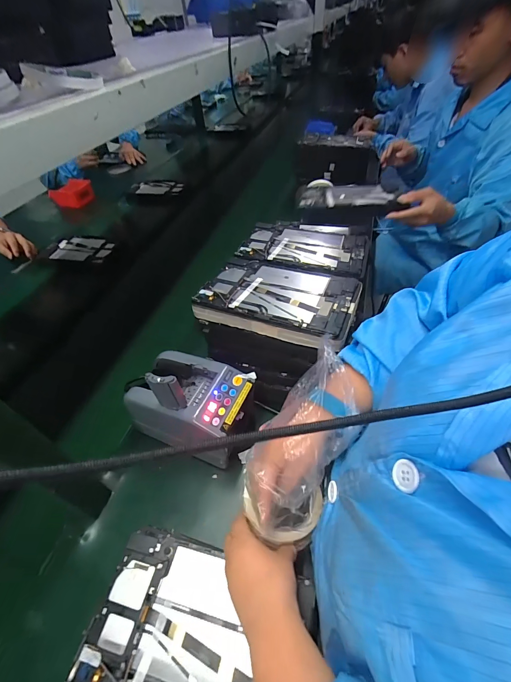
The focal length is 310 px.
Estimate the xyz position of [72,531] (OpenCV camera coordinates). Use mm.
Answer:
(-264, 275, 449)

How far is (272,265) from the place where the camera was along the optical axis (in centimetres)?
57.3

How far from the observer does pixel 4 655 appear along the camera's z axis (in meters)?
0.389

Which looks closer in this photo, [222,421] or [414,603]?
[414,603]

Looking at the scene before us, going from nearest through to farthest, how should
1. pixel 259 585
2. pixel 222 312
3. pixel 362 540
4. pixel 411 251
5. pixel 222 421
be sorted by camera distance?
pixel 362 540, pixel 259 585, pixel 222 421, pixel 222 312, pixel 411 251

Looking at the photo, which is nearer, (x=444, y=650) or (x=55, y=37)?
(x=444, y=650)

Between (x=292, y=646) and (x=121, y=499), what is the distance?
0.337 meters

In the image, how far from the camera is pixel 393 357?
32.7 centimetres

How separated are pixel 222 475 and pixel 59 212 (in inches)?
54.43

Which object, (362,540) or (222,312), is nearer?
(362,540)

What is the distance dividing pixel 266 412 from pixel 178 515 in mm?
217

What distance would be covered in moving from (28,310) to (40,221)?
0.505m

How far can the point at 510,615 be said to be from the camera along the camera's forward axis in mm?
122

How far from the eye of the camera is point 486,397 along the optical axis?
139 mm

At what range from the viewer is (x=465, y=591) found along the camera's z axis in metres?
0.135

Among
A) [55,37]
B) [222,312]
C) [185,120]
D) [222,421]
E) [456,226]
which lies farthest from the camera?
[185,120]

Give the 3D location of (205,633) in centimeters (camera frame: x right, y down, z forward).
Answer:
(-5.4, 31.7, 33.7)

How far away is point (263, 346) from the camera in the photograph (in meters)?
0.481

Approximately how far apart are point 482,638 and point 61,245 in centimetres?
124.5

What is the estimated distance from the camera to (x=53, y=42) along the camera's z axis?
0.540 meters

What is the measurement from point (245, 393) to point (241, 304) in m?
0.138

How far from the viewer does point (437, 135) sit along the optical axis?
3.284 ft

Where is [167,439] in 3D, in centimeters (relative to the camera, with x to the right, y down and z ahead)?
(-14.7, 16.5, 52.0)
